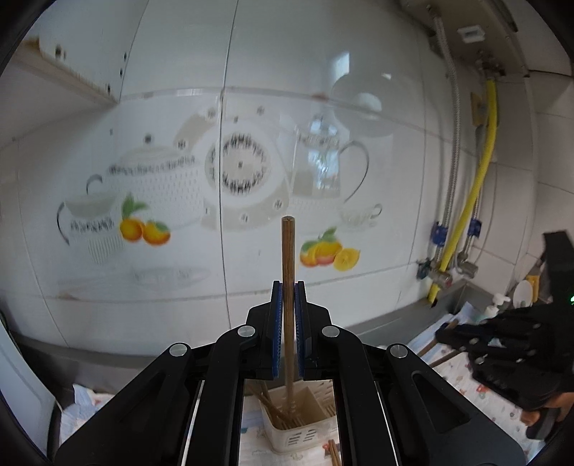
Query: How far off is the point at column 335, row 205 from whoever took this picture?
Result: ~29 cm
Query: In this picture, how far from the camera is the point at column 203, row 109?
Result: ~20 cm
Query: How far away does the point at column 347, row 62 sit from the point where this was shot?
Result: ~23 cm
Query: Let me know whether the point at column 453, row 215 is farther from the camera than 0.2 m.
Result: yes
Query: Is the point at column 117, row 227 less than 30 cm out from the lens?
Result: yes
